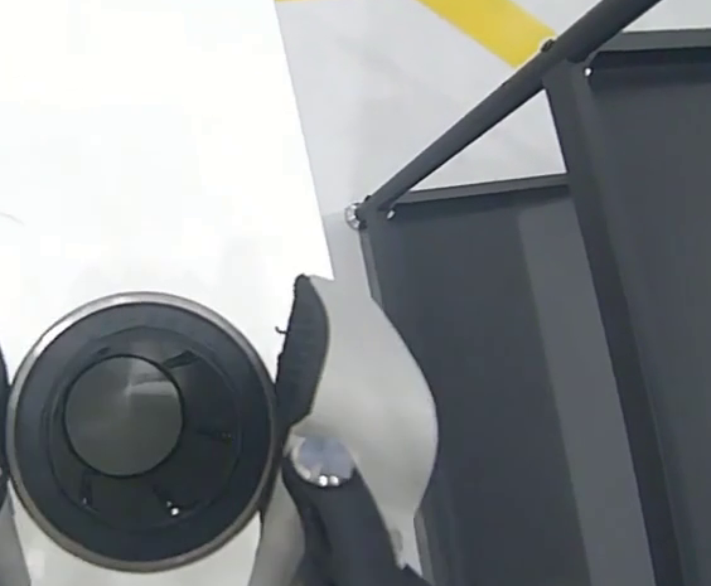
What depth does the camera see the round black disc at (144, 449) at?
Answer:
0.094 metres.
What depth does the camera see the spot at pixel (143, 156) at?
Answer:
0.177 metres.
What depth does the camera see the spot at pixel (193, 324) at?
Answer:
0.102 metres.
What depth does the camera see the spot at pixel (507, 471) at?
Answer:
0.850 metres.
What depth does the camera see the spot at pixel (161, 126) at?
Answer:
0.181 metres.
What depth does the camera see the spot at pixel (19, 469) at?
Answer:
0.086 metres.
